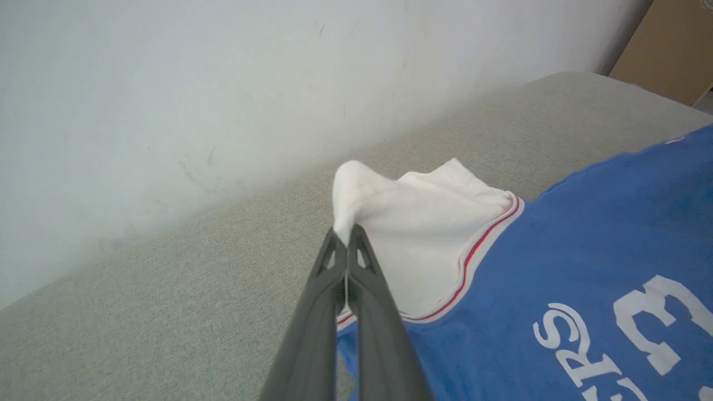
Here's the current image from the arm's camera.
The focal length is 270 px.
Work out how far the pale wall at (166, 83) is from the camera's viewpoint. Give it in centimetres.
31.4 cm.
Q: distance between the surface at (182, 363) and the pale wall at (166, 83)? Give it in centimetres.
29.3 cm.
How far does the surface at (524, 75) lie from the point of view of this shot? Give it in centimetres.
63.8 cm.
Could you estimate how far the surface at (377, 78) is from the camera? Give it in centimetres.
45.0 cm.
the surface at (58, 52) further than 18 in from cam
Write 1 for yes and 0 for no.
0
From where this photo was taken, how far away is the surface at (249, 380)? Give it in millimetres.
189 mm.
